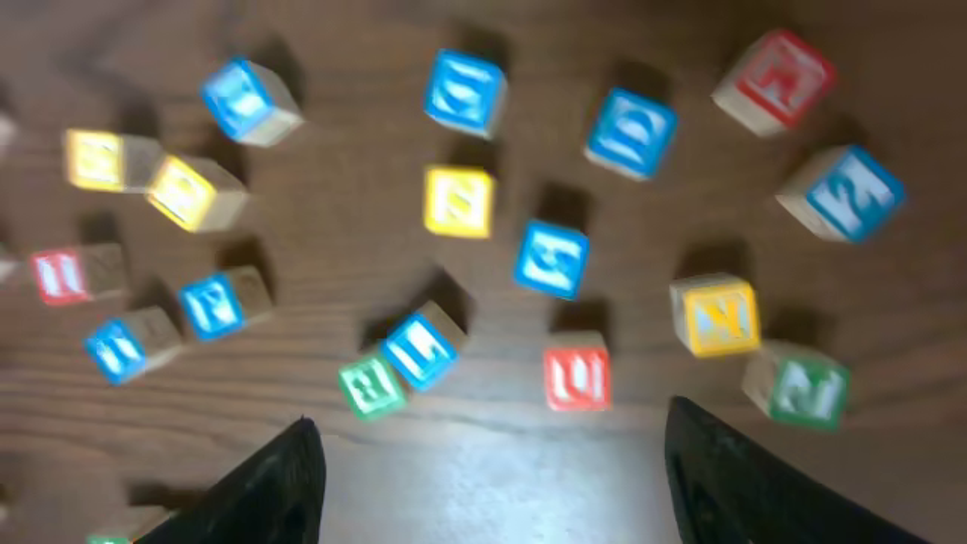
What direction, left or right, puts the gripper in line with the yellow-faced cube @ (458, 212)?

left

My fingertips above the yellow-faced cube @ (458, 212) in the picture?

no

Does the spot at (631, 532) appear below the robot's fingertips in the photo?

yes

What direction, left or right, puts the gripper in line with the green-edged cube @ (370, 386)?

left

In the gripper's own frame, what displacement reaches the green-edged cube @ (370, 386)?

left: 5.7 cm / down: 9.1 cm / forward: 13.6 cm

